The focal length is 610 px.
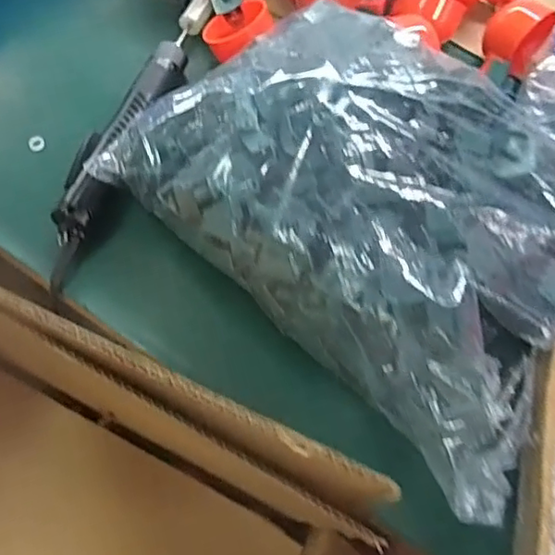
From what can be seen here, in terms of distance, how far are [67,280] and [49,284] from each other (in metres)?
0.014

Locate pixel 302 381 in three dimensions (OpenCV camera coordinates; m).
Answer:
(0.015, 0.071, 0.451)

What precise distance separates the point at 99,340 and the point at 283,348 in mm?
158

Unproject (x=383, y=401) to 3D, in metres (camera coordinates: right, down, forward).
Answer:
(0.064, 0.075, 0.408)

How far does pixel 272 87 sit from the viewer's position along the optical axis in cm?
42.0

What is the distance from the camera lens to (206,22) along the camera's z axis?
54.8cm

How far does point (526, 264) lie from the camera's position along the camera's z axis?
420 millimetres

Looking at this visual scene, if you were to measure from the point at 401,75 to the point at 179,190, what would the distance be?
17.5 centimetres

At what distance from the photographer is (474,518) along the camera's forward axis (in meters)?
0.370

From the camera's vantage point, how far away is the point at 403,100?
1.356ft

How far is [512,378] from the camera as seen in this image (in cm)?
45.1

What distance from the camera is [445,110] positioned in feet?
1.383

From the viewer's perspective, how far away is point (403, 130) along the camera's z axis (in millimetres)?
406

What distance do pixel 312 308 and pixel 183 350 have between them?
11.1cm

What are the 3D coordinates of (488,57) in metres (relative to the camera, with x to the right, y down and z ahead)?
(0.185, -0.197, 0.539)

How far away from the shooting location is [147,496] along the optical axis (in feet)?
1.762

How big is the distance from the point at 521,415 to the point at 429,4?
347mm

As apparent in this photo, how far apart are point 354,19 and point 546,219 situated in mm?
207
